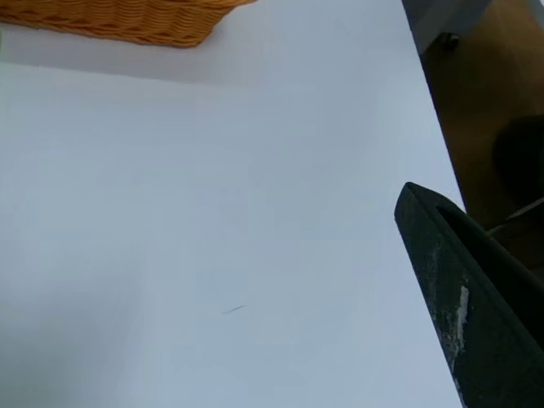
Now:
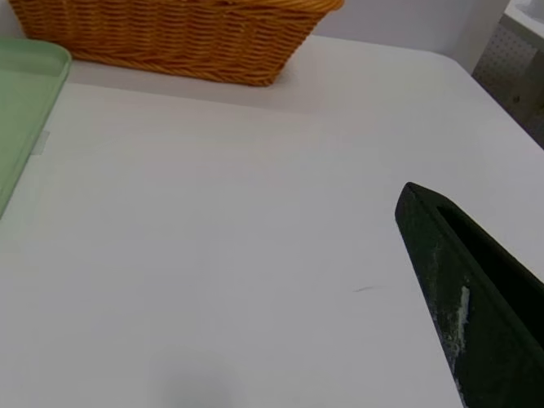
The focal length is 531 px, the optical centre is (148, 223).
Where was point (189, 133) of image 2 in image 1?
[119, 129]
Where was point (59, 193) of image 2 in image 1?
[7, 225]
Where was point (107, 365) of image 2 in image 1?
[56, 394]
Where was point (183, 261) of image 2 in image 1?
[111, 289]
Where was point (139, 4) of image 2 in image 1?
out of view
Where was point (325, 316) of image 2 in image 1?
[214, 331]
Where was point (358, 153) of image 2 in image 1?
[269, 138]
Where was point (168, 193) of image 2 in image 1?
[99, 214]
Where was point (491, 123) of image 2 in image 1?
[400, 79]
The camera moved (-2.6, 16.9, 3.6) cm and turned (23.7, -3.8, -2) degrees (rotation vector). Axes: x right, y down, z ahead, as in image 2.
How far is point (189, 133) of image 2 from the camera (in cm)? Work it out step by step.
Match in image 1: (119, 129)
Lens distortion: small
Without the rotation = (119, 129) rotated by (-23.7, 3.8, 2) degrees = (154, 352)
Disparity in y = 352 - 133 = 219 px
Pixels from centre = 352 - 223 = 129 px
Depth = (focal length * move down - pixels from centre * move ahead) / disparity = (531 * 16.9 - 129 * 3.6) / 219 = (8973.9 - 464.4) / 219 = 8509.5 / 219 = 38.9 cm
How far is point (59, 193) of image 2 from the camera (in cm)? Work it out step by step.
Match in image 1: (7, 225)
Lens distortion: small
Without the rotation = (7, 225) rotated by (-23.7, 3.8, 2) degrees = (30, 452)
Disparity in y = 452 - 193 = 259 px
Pixels from centre = 452 - 223 = 229 px
Depth = (focal length * move down - pixels from centre * move ahead) / disparity = (531 * 16.9 - 229 * 3.6) / 259 = (8973.9 - 824.4) / 259 = 8149.5 / 259 = 31.5 cm
